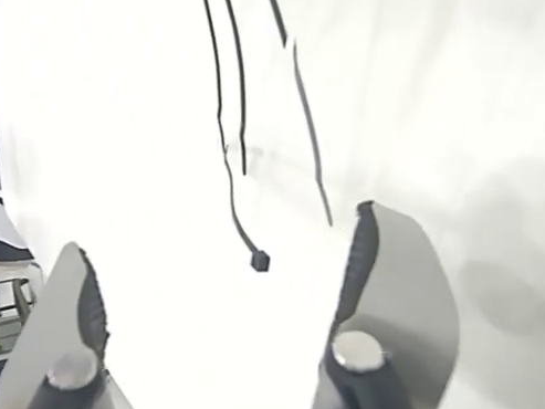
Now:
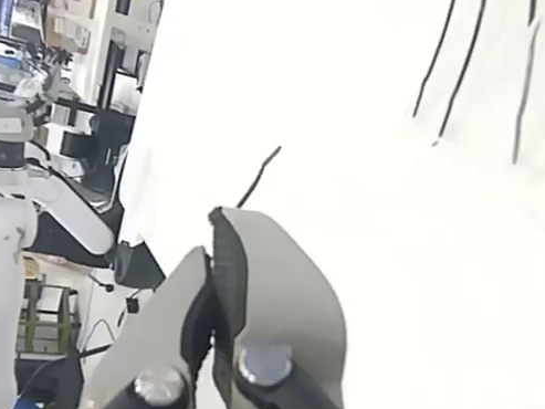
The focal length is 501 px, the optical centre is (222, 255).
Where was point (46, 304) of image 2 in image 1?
[2, 300]
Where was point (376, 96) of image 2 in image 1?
[176, 113]
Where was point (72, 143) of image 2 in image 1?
out of view
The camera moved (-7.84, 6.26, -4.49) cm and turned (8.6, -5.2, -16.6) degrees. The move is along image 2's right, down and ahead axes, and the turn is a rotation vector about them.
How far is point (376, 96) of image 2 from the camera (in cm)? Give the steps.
Match in image 1: (176, 113)
Lens distortion: small
Corrected for the turn = (176, 113) rotated by (-8.6, 5.2, 16.6) degrees = (252, 190)
Disparity in x = 252 − 376 = -124 px
Pixels from centre = 252 − 222 = 30 px
Depth = (focal length × move right − pixels from centre × move ahead) / disparity = (501 × (-7.84) − 30 × (-4.49)) / (-124) = (-3927.84 − (-134.7)) / (-124) = -3793.14 / (-124) = 30.6 cm
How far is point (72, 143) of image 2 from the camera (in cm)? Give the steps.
Match in image 1: out of view, so can't triangulate
Depth by eye ≈ 336.0 cm
